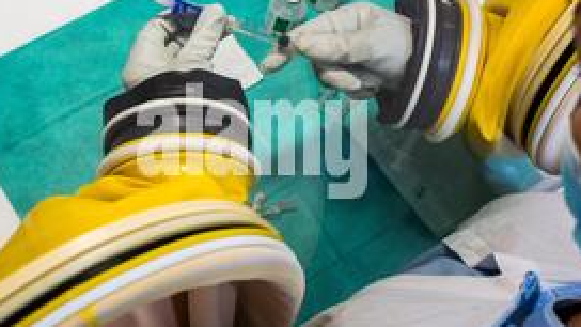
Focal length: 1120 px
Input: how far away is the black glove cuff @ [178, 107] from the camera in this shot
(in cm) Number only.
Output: 75
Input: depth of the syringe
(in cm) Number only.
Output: 89
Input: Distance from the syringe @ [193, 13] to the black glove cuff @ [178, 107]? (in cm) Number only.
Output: 16
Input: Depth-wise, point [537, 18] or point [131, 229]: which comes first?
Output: point [131, 229]
